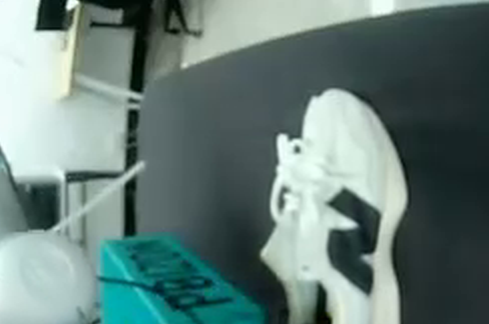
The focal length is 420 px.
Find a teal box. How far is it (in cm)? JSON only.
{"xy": [209, 319], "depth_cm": 59.0}
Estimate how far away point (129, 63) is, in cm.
319.6
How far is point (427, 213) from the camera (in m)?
0.387
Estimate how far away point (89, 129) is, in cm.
305.6
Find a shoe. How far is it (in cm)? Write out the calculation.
Pixel: (339, 195)
Edges: (274, 228), (394, 234)
Size in the image = sqrt((394 - 274)^2 + (234 - 228)^2) = 120 px
Real size ≈ 12.2 cm
Distance from the camera = focal length * real size / size in the image = 420 * 12.2 / 120 = 42.7 cm
